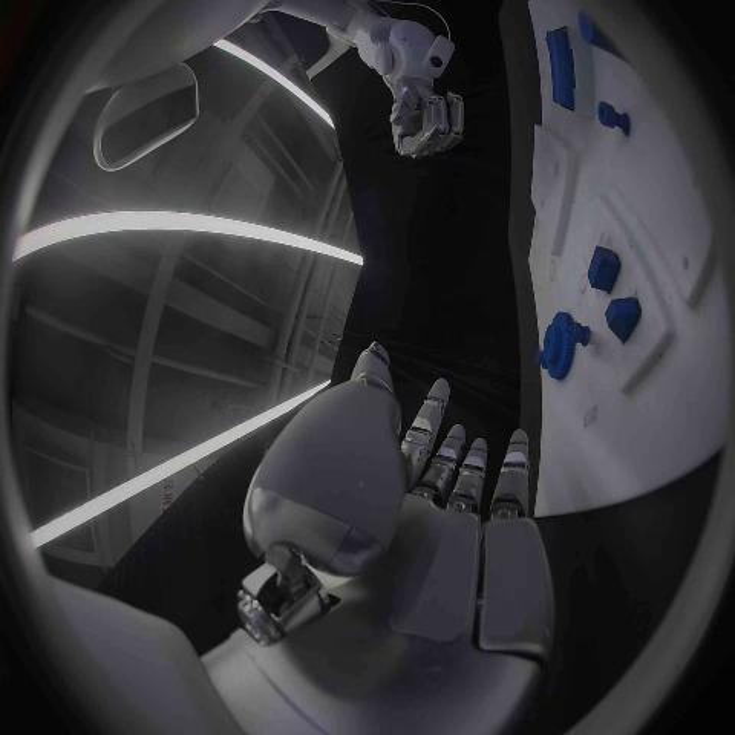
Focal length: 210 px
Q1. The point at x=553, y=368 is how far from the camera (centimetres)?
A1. 16.4cm or so.

